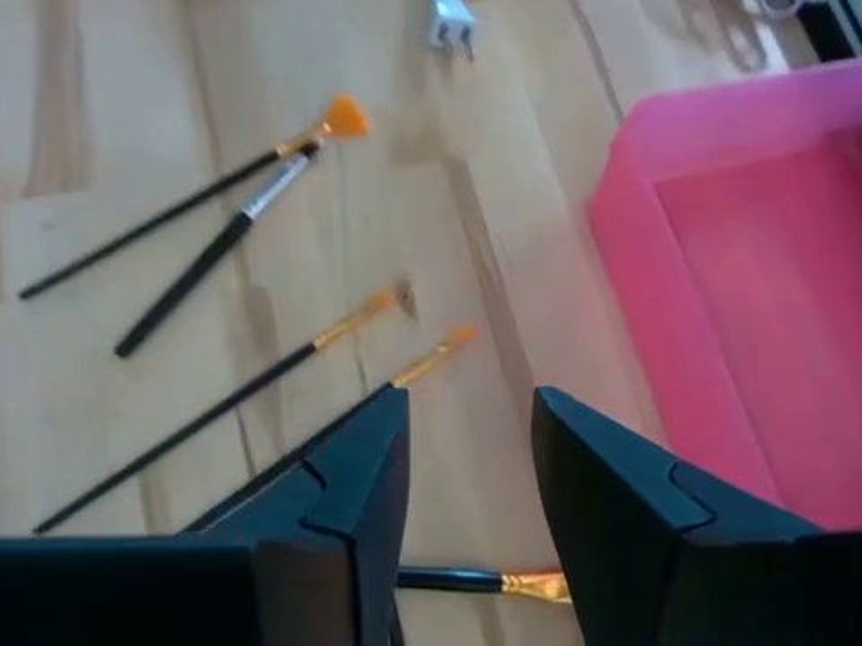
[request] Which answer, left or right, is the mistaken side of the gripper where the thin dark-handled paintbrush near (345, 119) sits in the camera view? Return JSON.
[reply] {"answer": "right"}
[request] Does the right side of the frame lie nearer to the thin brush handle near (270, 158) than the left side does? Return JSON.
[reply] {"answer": "no"}
